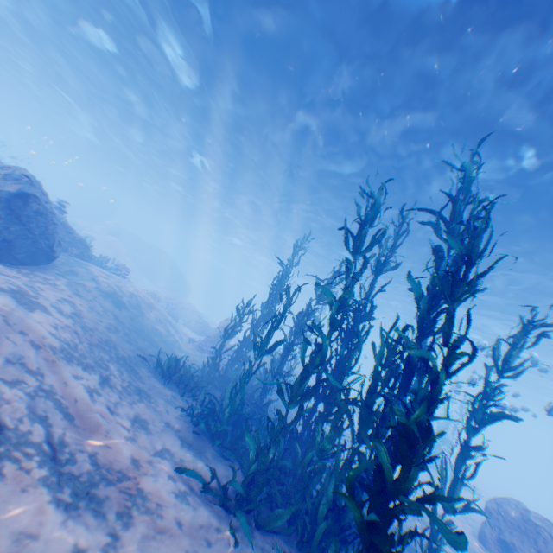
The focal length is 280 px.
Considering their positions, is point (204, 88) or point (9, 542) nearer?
point (9, 542)

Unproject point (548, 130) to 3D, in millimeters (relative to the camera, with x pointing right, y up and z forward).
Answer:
(8707, 4665, 8859)

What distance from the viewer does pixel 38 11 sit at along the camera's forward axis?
1625 centimetres

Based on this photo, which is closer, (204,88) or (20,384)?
(20,384)

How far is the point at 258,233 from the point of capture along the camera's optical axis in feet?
110

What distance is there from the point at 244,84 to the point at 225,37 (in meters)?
2.01

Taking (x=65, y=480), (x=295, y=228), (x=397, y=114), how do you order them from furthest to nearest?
(x=295, y=228) → (x=397, y=114) → (x=65, y=480)

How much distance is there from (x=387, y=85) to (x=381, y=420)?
11.1 m

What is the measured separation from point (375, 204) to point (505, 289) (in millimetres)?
17247

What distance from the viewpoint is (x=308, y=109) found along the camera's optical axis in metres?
12.9

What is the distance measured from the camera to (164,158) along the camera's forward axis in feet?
88.3

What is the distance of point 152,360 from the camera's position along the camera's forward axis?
9.43 metres

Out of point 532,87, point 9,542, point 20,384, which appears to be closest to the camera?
point 9,542

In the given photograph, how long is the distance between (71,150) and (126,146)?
861 inches

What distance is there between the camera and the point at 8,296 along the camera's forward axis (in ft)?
18.2

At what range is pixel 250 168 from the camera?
802 inches

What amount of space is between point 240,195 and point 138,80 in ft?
36.2

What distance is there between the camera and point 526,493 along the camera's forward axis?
54.0 meters

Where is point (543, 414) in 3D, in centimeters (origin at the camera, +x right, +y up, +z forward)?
(4275, -2210, 4434)

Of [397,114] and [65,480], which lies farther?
[397,114]

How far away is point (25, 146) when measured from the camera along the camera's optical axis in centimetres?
5984

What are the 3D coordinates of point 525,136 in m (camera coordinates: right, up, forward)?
(8.42, 4.72, 9.34)

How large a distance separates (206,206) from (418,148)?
26.6 m
